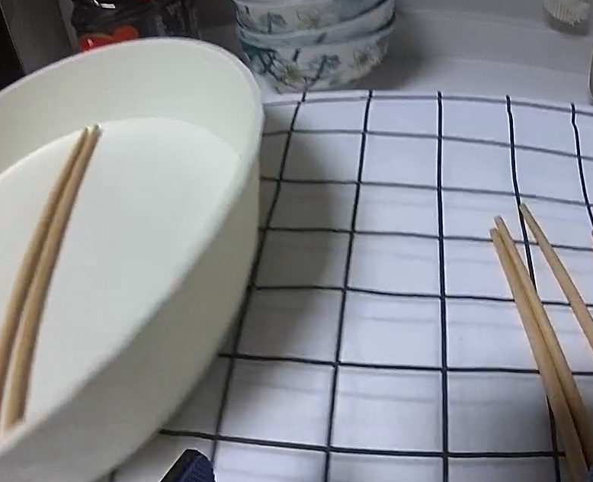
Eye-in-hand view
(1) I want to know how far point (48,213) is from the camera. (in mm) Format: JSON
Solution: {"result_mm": 260}
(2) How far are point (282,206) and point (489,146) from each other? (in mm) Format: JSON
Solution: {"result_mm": 135}
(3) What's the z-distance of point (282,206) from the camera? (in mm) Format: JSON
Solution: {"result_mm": 270}
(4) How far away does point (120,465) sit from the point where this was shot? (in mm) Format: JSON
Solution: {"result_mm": 178}
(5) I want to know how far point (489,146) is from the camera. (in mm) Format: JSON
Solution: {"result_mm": 276}
